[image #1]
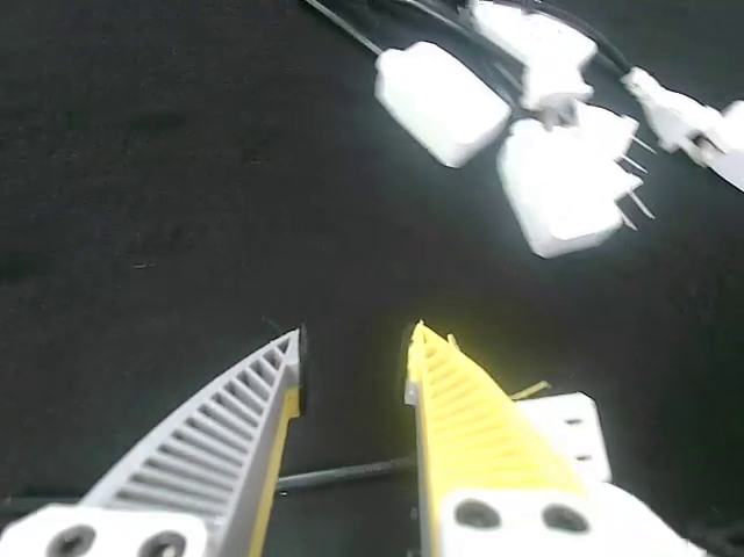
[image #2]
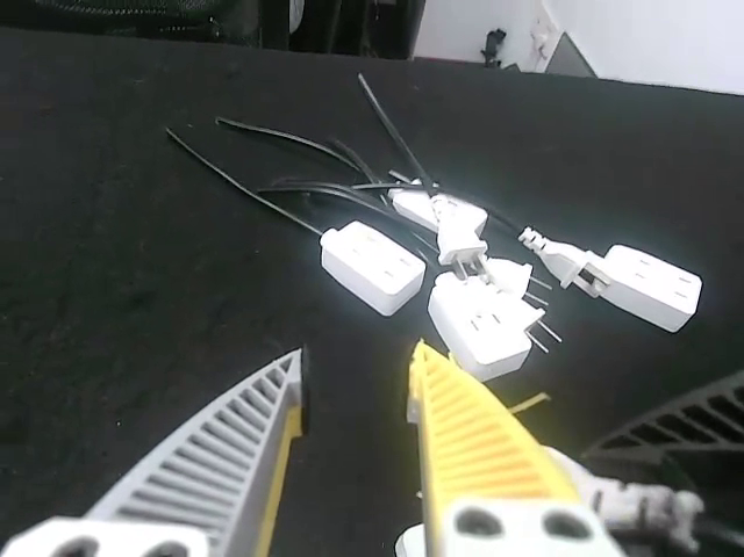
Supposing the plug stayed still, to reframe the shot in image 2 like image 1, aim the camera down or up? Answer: down
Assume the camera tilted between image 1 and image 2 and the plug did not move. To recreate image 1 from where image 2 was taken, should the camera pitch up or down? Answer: down
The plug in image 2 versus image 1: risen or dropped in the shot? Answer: dropped
